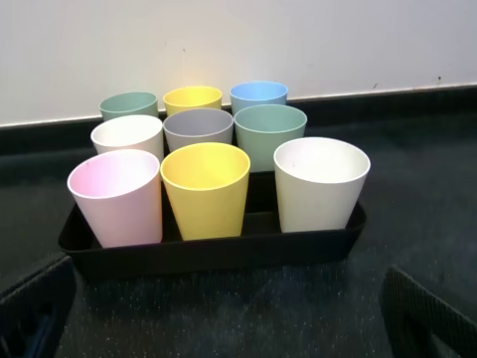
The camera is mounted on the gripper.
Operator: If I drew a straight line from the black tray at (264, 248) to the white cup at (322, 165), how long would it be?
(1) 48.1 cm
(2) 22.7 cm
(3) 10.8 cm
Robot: 3
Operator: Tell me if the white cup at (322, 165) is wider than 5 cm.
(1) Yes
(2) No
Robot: 1
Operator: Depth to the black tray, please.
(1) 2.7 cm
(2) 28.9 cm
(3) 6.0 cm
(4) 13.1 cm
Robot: 2
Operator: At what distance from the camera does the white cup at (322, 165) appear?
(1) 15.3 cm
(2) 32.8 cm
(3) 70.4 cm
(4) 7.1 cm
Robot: 2
